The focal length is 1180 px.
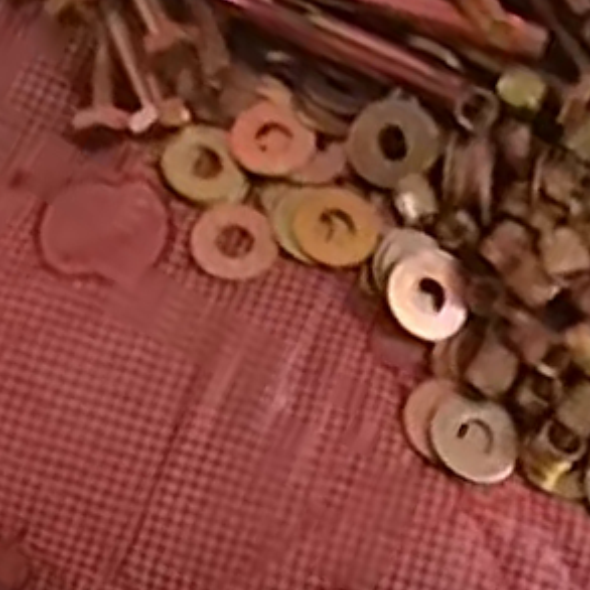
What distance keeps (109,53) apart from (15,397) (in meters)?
0.11

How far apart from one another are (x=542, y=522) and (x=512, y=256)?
7.2cm

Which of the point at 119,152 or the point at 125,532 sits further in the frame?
the point at 119,152

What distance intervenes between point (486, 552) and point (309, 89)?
0.14 m

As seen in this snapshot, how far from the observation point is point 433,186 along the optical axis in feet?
1.11

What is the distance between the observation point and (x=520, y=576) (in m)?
0.31

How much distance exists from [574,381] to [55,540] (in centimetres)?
14.4

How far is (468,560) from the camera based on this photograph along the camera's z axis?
306 millimetres

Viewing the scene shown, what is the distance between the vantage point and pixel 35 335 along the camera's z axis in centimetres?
31.2

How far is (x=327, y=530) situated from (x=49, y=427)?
0.252 feet

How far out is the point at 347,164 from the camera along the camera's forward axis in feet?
1.13

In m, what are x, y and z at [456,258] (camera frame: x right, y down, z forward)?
(0.046, -0.010, 0.339)

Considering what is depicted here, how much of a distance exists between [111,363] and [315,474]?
0.06m

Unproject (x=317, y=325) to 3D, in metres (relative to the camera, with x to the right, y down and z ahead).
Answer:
(0.006, 0.008, 0.324)

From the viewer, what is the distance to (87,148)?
13.29 inches

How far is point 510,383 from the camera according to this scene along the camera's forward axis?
1.055 ft

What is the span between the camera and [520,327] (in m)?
0.33

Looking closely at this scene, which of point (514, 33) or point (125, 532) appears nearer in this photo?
point (125, 532)

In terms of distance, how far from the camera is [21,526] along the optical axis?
308 millimetres

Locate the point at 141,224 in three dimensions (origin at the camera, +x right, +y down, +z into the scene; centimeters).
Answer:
(-4.3, -2.0, 32.8)

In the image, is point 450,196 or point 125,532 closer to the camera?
point 125,532
